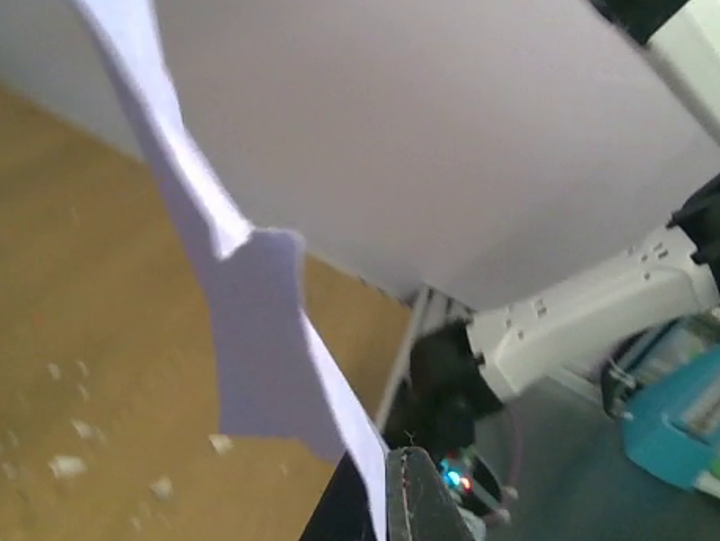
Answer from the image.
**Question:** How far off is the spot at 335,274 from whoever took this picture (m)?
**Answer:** 0.806

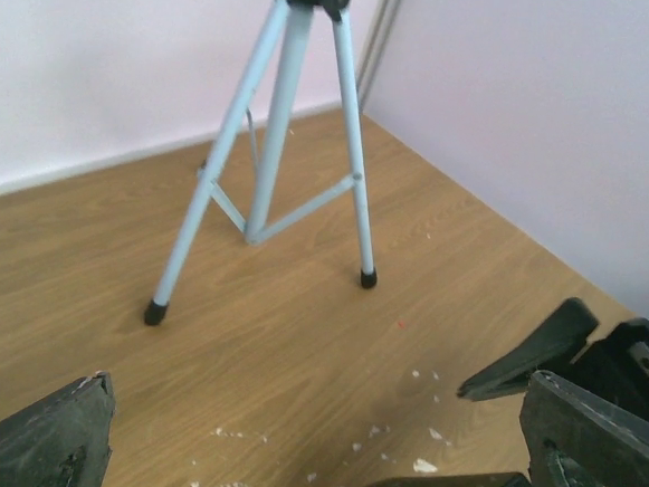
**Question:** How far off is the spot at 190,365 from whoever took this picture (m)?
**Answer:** 0.396

